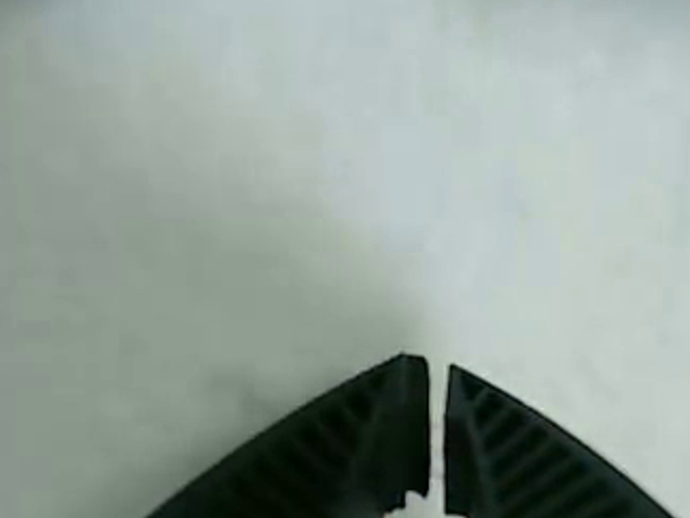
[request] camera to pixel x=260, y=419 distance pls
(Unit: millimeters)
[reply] 133 millimeters from the camera.
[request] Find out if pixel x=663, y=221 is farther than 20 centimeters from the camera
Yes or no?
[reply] No
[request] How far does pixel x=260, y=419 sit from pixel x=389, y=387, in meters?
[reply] Looks like 0.020 meters.
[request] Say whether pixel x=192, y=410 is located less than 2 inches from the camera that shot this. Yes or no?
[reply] No
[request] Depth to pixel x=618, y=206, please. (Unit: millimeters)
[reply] It's roughly 132 millimeters from the lens.
